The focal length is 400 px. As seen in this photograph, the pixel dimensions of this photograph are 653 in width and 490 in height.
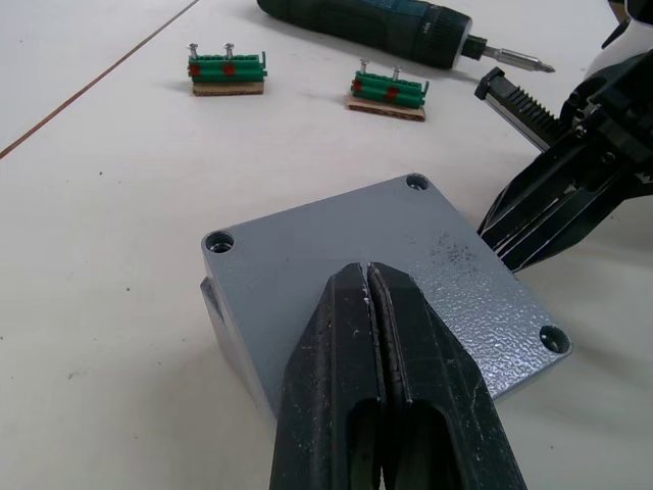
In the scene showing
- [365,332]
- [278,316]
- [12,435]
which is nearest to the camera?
[365,332]

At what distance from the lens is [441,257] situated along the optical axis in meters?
0.118

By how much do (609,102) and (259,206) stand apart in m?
0.144

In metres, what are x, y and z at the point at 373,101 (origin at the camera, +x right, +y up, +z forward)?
(0.029, 0.088, 0.252)

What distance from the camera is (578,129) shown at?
0.150 metres

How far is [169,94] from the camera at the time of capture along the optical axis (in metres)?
0.240

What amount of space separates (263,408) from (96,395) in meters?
0.072

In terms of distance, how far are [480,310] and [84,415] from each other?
125 mm

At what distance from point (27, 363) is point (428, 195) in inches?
5.75

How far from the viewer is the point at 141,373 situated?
0.136m

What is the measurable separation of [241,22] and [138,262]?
22.5cm

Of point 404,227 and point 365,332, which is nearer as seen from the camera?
point 365,332

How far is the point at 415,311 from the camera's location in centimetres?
7.2

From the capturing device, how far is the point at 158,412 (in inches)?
5.05

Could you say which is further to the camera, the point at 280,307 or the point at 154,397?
the point at 154,397

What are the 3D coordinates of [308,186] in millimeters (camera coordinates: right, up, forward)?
(-10, 28, 202)

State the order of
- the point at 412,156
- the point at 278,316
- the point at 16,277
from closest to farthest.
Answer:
the point at 278,316 < the point at 16,277 < the point at 412,156

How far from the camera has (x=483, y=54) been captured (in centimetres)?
28.0

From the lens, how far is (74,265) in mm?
160

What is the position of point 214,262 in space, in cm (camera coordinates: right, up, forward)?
(-3.1, -0.6, 10.9)

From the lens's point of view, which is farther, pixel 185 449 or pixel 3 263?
pixel 3 263

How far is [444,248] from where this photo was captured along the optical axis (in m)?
0.120
